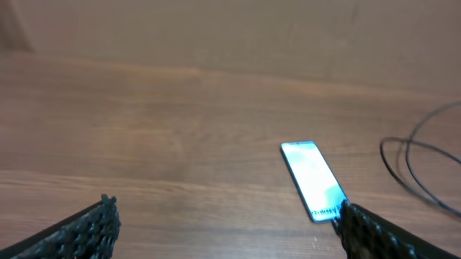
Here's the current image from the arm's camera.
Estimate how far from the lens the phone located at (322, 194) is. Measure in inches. 15.1
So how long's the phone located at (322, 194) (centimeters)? 15.4
